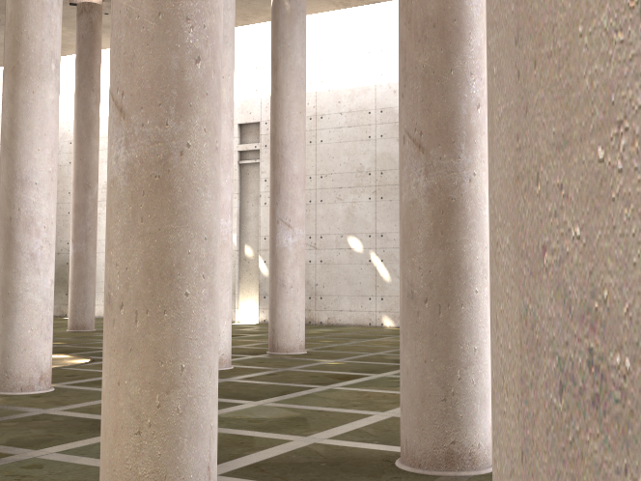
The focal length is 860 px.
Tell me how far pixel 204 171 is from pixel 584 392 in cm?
492

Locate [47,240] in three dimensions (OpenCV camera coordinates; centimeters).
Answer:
(-394, -1, 1240)

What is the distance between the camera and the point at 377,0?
27138 mm

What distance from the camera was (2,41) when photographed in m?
32.0

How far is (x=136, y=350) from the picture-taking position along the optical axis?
18.7ft

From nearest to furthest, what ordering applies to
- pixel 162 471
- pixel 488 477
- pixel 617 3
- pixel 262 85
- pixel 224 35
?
pixel 617 3
pixel 162 471
pixel 488 477
pixel 224 35
pixel 262 85

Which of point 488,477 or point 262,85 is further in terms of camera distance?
point 262,85

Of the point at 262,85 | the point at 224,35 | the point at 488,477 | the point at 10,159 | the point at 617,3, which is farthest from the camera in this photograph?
the point at 262,85

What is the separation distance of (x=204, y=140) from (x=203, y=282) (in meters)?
0.98

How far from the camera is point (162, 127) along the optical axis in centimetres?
574

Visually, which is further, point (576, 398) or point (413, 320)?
point (413, 320)

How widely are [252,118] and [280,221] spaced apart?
44.5 ft

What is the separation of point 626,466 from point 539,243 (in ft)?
1.05

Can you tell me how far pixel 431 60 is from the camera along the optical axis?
24.2 feet

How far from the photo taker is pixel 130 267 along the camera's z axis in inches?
226

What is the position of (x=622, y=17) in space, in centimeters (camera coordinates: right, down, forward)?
(40, -30, 112)

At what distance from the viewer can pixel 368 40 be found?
29.3m

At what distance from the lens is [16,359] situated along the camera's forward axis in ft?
39.7

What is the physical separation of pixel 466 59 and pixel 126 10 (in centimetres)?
301

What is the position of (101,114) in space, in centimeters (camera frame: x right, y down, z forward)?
(-902, -520, 3521)

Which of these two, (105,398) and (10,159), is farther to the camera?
(10,159)

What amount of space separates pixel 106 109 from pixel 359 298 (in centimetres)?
1388

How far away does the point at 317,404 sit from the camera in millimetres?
11177
